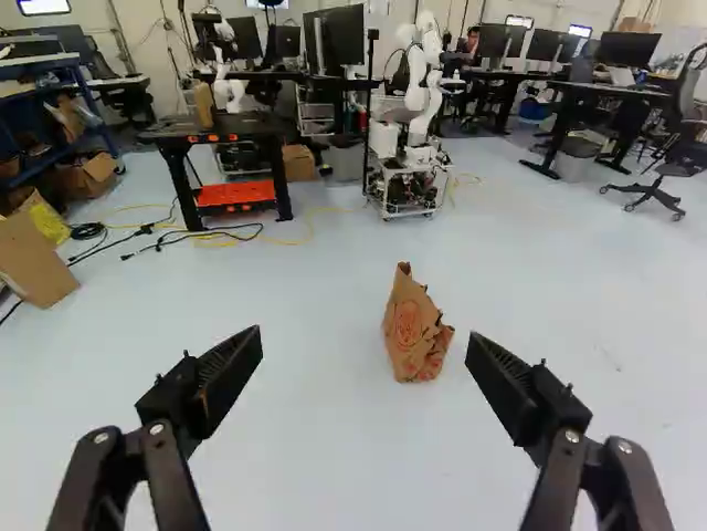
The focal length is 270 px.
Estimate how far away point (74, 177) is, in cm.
214.8
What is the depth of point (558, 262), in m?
1.716
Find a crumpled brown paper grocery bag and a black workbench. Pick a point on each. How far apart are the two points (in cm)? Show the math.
Crumpled brown paper grocery bag: pixel (417, 328), depth ≈ 101.0 cm
Black workbench: pixel (220, 134), depth ≈ 149.5 cm
Difference in the image plane ≈ 142.3 cm
Depth difference = 149.5 - 101.0 = 48.5 cm
Total distance = sqrt(difference in the image plane^2 + depth difference^2) = sqrt(142.3^2 + 48.5^2) = 150.3 cm
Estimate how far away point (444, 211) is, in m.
2.207
